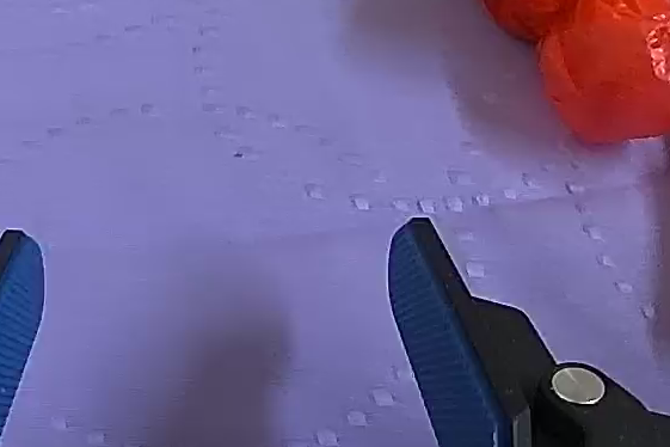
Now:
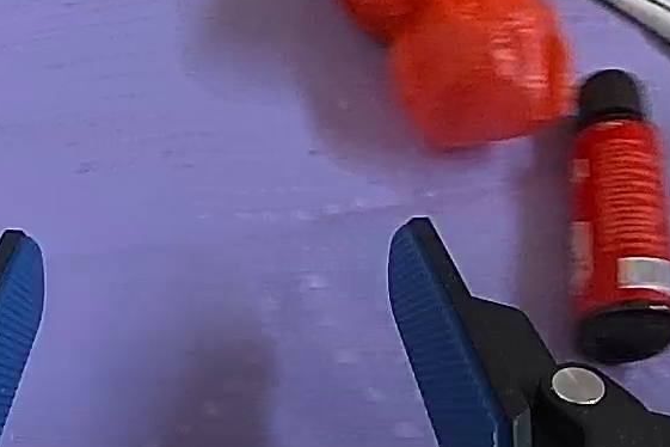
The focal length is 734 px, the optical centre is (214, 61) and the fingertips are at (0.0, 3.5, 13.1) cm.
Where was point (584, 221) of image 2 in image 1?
out of view
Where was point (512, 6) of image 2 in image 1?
[658, 8]
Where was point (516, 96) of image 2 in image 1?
[667, 95]
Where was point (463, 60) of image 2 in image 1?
[617, 58]
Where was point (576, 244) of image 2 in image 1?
out of view
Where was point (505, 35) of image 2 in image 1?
[656, 35]
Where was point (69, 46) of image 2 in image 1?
[211, 30]
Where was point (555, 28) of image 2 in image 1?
out of view
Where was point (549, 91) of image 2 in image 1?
out of view
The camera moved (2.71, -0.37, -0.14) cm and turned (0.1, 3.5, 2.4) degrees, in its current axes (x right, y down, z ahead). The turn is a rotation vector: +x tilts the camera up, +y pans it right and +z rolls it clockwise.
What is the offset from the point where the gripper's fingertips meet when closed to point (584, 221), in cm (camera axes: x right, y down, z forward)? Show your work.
Match in image 1: out of view, so can't triangulate
Estimated depth ≈ 14.2 cm
Right of the camera ≈ 8.0 cm
Down from the camera ≈ 3.5 cm
From the fingertips = (right, down, depth) − fingertips = (8.0, 3.5, 14.2) − (0.0, 3.5, 13.1) = (8.0, 0.0, 1.1) cm
Between the fingers? no
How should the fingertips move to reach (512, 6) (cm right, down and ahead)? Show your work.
Match in image 1: (658, 8)
Lens distortion: too large to triangulate
Estimated depth ≈ 16.0 cm
Right of the camera ≈ 6.9 cm
Down from the camera ≈ -1.3 cm
From the fingertips = (right, down, depth) − fingertips = (6.9, -1.3, 16.0) − (0.0, 3.5, 13.1) = (6.9, -4.8, 2.9) cm
Between the fingers? no
